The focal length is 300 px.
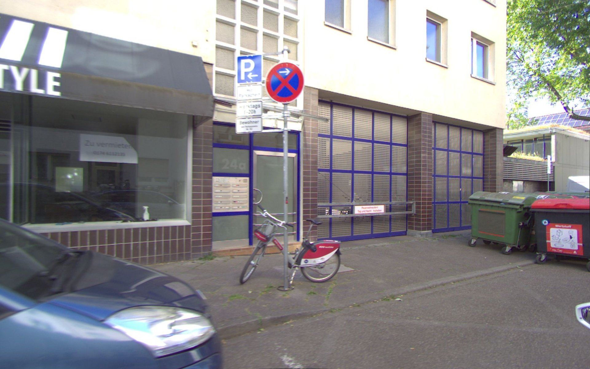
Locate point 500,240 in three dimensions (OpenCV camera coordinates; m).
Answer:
(5.10, 1.31, 7.60)

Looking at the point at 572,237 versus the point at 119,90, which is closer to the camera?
the point at 119,90

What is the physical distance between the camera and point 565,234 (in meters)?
6.41

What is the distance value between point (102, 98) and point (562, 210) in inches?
343

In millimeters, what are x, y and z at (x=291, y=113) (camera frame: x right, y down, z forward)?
(-109, -1368, 5922)

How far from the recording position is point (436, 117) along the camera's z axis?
32.9ft

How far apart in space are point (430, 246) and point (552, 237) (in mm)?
2462

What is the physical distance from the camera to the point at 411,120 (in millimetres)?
9392

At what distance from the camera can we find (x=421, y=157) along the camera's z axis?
30.5ft

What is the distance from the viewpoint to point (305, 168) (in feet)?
23.1

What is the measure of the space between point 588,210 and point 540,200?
30.0 inches

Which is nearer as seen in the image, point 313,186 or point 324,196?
point 313,186

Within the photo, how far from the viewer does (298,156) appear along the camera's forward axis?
701 centimetres

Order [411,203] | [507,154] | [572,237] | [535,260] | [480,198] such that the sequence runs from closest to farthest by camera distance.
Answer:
[572,237] < [535,260] < [480,198] < [411,203] < [507,154]

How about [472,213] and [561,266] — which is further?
[472,213]

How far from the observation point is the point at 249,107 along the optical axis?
4641mm

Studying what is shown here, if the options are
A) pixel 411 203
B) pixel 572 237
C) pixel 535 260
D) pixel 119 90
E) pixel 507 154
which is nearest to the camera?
pixel 119 90

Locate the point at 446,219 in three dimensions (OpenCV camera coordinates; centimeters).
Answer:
(527, 109, 1064)

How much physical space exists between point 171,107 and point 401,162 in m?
7.35

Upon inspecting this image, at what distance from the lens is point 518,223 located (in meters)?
7.38

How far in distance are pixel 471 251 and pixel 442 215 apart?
3.28 m

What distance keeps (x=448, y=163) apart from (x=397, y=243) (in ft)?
14.3

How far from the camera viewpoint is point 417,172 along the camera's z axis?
924cm
